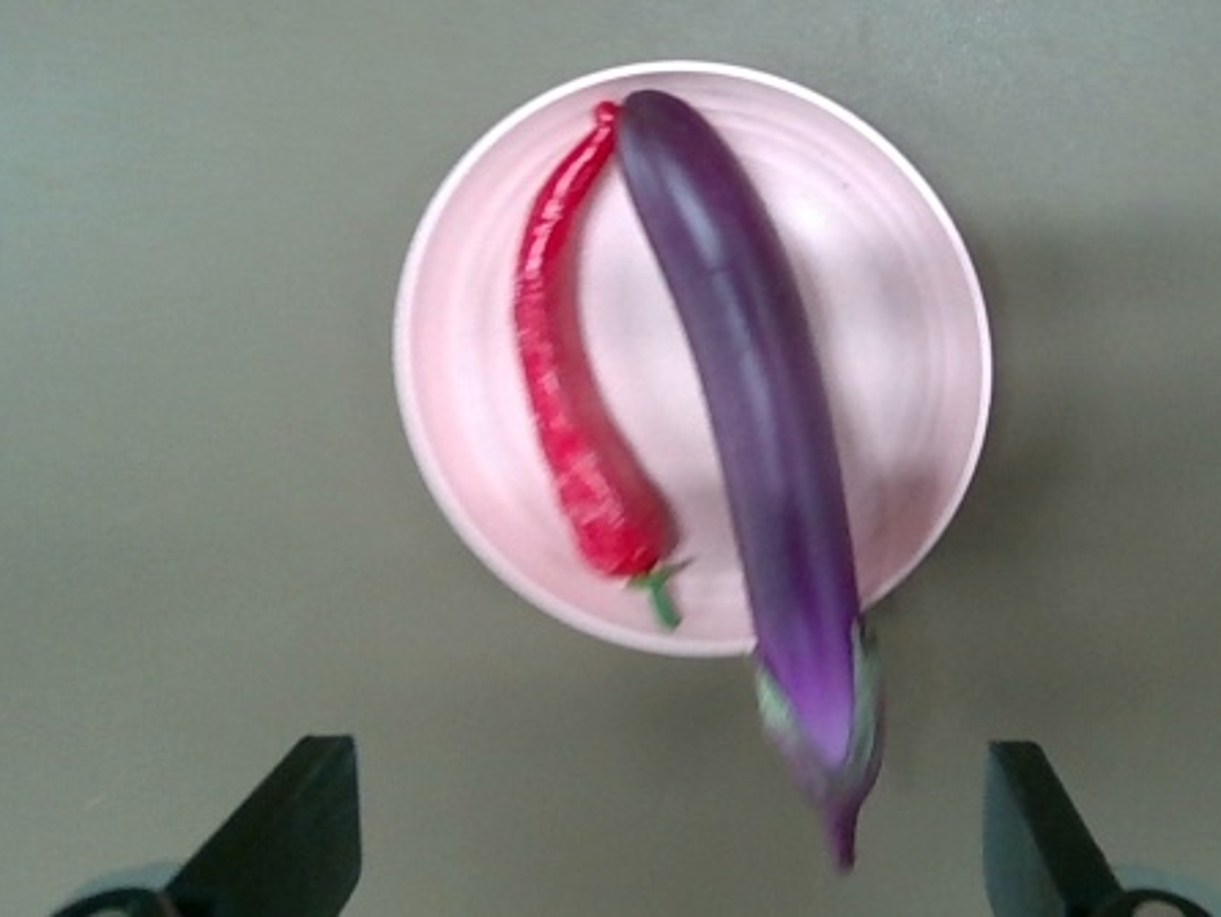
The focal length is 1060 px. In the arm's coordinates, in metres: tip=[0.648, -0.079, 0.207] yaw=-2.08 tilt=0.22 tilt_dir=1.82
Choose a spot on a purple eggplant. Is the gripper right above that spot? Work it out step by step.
Purple eggplant: at (746, 376)
Going straight down, the gripper lands at: (791, 446)
Error right in the picture ~ -0.014 m
Error up in the picture ~ 0.021 m
Picture right, in the arm's axes = (cos(yaw), sin(yaw)) = (cos(-2.08), sin(-2.08)) = (-0.487, -0.873)
Picture up, in the arm's axes = (-sin(yaw), cos(yaw)) = (0.873, -0.487)
Move = error right * picture right + error up * picture up = -0.014 * (-0.487, -0.873) + 0.021 * (0.873, -0.487) = (0.025, 0.002) m
Goal = tip + move = (0.648, -0.079) + (0.025, 0.002) = (0.673, -0.077) m
Distance to move = sqrt(0.025**2 + 0.002**2) = 0.025 m
Lined up (within 0.02 m)? 0.025 >= 0.02, so no
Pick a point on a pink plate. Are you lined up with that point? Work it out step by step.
Pink plate: at (910, 313)
Going straight down, the gripper lands at: (791, 446)
Error right in the picture ~ 0.033 m
Error up in the picture ~ 0.032 m
Picture right, in the arm's axes = (cos(yaw), sin(yaw)) = (cos(-2.08), sin(-2.08)) = (-0.487, -0.873)
Picture up, in the arm's axes = (-sin(yaw), cos(yaw)) = (0.873, -0.487)
Move = error right * picture right + error up * picture up = 0.033 * (-0.487, -0.873) + 0.032 * (0.873, -0.487) = (0.012, -0.044) m
Goal = tip + move = (0.648, -0.079) + (0.012, -0.044) = (0.660, -0.123) m
Distance to move = sqrt(0.012**2 + (-0.044)**2) = 0.046 m
Lined up (within 0.02 m)? 0.046 >= 0.02, so no
